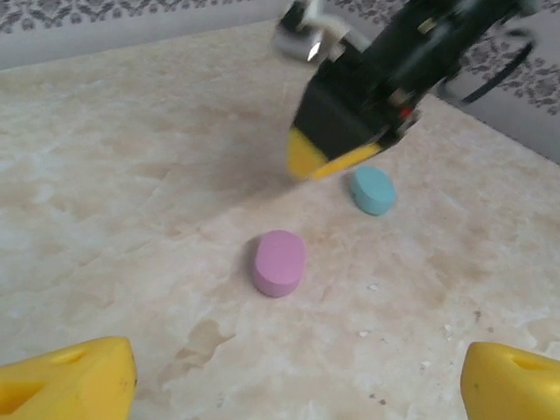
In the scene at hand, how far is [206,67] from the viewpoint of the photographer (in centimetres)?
62.1

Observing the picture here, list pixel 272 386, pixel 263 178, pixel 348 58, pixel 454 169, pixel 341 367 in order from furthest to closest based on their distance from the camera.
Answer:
pixel 454 169
pixel 263 178
pixel 341 367
pixel 272 386
pixel 348 58

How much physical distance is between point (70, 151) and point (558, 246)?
55.1 cm

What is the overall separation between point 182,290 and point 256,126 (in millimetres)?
262

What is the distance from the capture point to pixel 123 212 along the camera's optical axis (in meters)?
0.389

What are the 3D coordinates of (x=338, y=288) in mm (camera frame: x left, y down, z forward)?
(-52, 70, 375)

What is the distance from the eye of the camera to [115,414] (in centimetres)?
8.6

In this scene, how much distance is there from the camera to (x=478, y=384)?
0.079 meters

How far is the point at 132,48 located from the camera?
615 mm

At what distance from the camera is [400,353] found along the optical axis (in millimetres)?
339

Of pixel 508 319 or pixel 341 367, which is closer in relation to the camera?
pixel 341 367

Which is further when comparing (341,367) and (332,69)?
(341,367)

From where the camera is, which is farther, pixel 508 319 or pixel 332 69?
pixel 508 319

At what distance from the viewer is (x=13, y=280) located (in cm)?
31.9

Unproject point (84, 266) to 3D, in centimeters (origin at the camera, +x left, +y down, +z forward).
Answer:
(15.5, 4.5, 33.9)

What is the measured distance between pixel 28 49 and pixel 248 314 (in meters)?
0.449

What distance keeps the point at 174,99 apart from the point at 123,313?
311mm

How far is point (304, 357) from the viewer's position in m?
0.321

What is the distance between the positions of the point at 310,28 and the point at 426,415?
0.981 feet

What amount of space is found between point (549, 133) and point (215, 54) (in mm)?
563

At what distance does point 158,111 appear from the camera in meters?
0.515

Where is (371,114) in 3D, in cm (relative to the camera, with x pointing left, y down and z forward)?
(-6.1, -6.3, 27.7)

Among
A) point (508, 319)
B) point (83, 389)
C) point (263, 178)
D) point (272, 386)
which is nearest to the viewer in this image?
point (83, 389)
